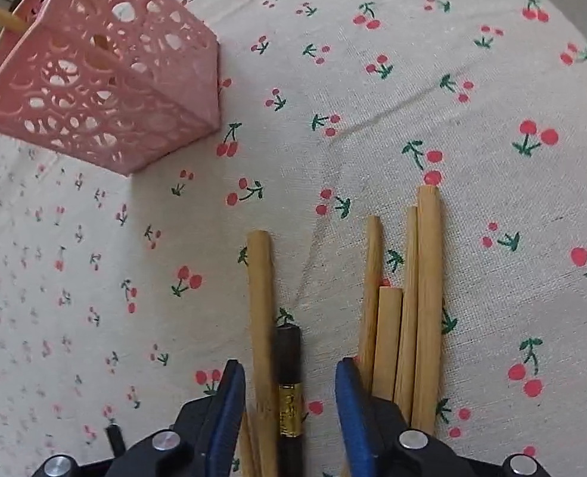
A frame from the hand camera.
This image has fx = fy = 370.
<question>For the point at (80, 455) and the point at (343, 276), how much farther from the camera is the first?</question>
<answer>53 millimetres</answer>
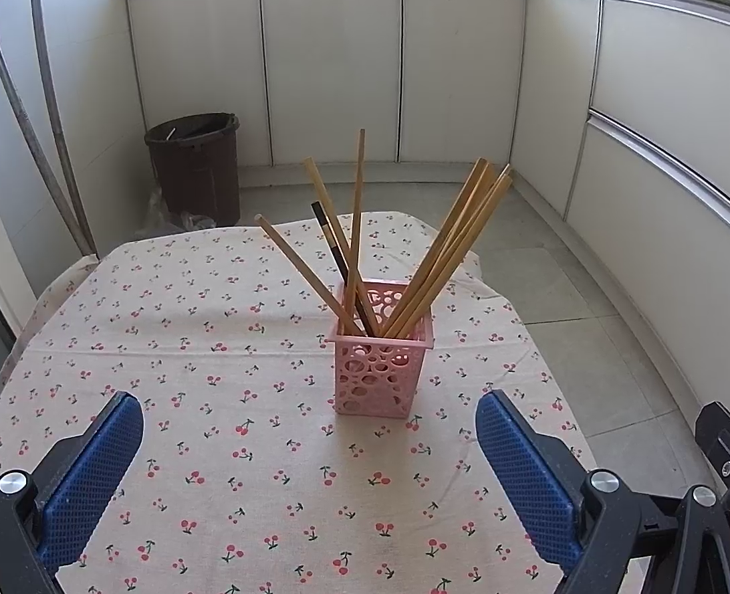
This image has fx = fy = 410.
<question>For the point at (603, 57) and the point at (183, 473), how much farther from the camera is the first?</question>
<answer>427 millimetres</answer>
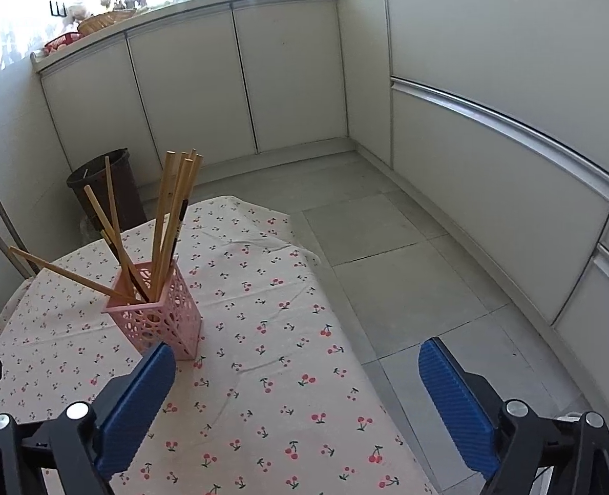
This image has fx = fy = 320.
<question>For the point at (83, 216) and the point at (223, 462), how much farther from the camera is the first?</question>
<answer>720 millimetres</answer>
